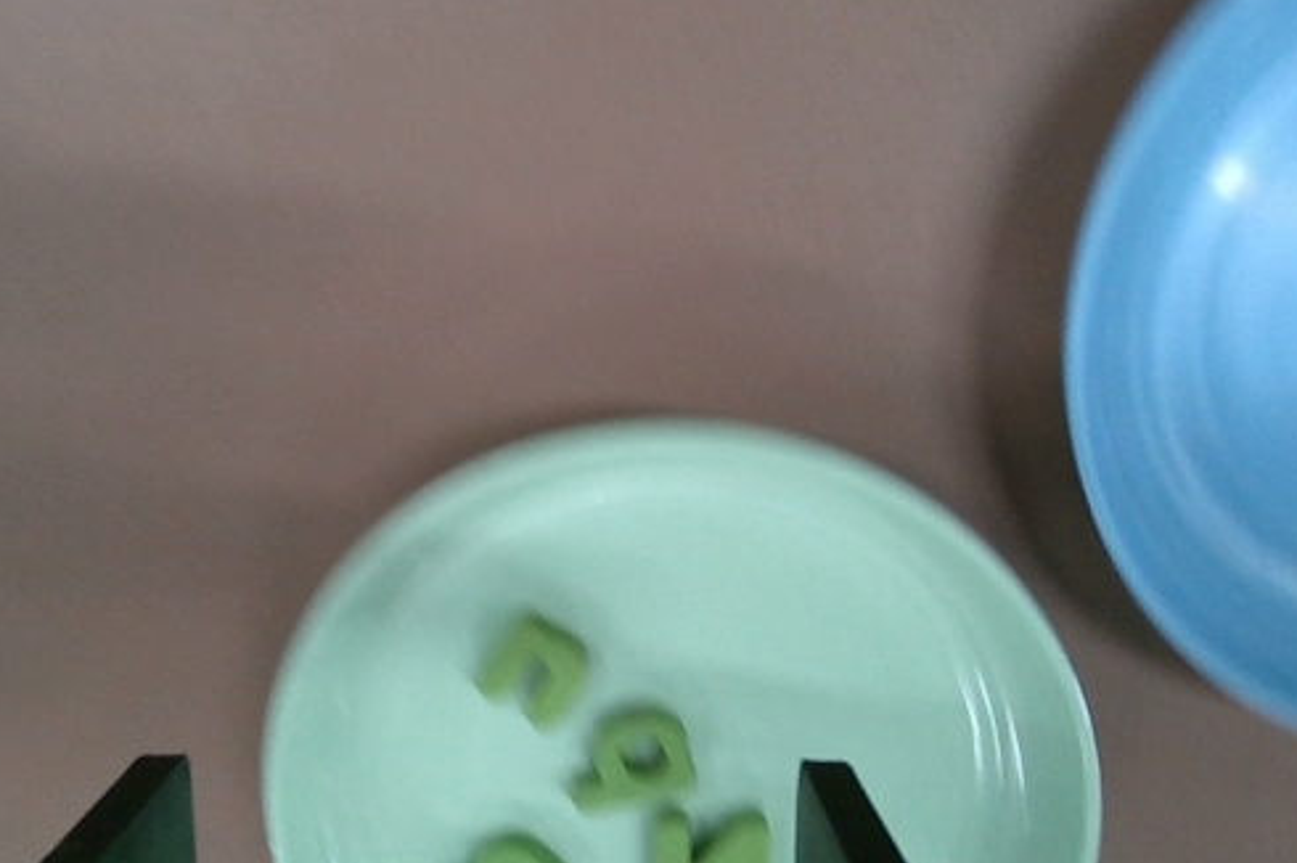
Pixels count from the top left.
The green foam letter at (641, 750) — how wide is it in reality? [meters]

About 0.025 meters across.

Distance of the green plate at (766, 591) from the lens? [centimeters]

Depth: 24.9 centimeters.

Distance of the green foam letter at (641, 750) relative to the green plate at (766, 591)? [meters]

Roughly 0.053 meters.

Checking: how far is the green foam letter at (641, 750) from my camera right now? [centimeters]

Its depth is about 26.2 centimeters.

